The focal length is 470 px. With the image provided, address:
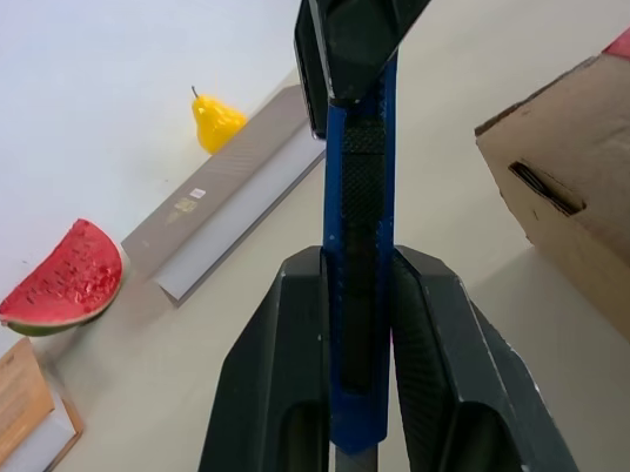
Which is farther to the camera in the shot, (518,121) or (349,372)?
(518,121)

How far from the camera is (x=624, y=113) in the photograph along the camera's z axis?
126 millimetres

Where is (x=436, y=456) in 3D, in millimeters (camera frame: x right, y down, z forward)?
(17, 30, 62)

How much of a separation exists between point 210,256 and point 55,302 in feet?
0.568

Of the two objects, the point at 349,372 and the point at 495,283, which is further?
the point at 495,283

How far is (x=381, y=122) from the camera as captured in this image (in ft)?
0.288

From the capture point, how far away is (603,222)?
0.108 meters

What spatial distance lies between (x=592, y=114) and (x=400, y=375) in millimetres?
106

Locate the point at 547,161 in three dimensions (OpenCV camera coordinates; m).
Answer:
(0.069, -0.022, 0.135)

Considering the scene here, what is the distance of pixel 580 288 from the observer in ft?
0.512

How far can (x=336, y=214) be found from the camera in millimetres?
89

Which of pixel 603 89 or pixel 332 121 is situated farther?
pixel 603 89

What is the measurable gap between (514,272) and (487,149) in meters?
0.055

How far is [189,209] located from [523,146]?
1.017ft

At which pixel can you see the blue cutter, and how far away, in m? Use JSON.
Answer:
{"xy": [361, 184], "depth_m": 0.088}

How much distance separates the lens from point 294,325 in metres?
0.067

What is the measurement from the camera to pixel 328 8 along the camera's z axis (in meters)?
0.086

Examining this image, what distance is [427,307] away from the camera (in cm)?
7.1
